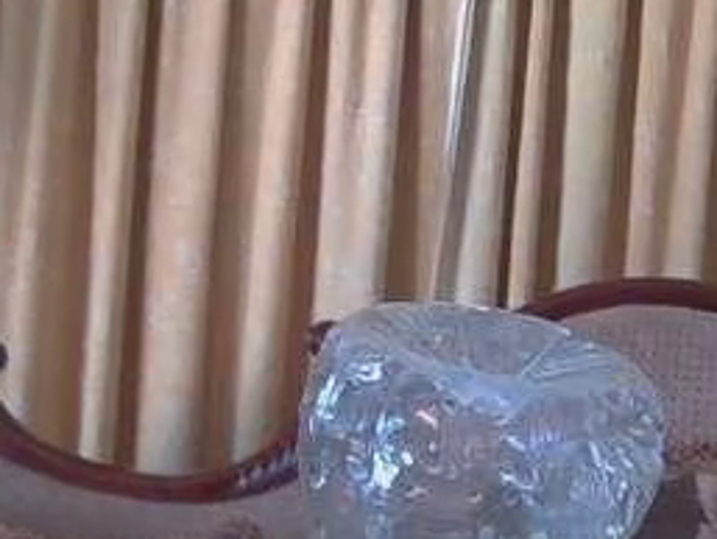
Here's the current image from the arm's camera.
Query: From the camera's point of view, is the surface at (x=425, y=60) or the surface at (x=62, y=506) farther away?
A) the surface at (x=425, y=60)
B) the surface at (x=62, y=506)
Result: A
Query: How far into the scene is the surface at (x=6, y=395), counting from the camera?
A) 3 feet
B) 7 feet
C) 16 feet
Result: B
Query: Could you estimate how far the surface at (x=269, y=381) is from the camera?
A) 4 feet
B) 7 feet
Result: B
